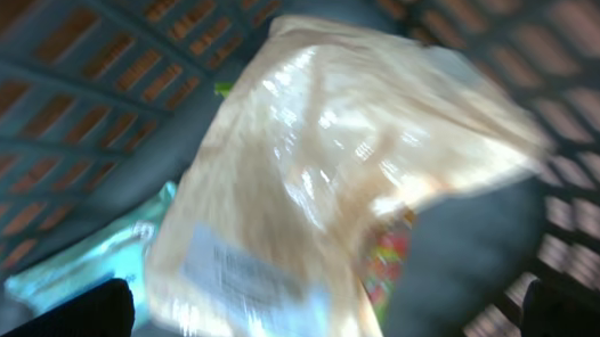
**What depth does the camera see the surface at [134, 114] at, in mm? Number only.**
206

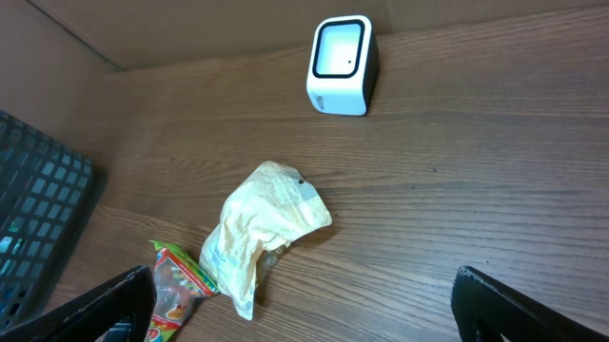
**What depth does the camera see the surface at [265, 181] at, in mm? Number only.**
423

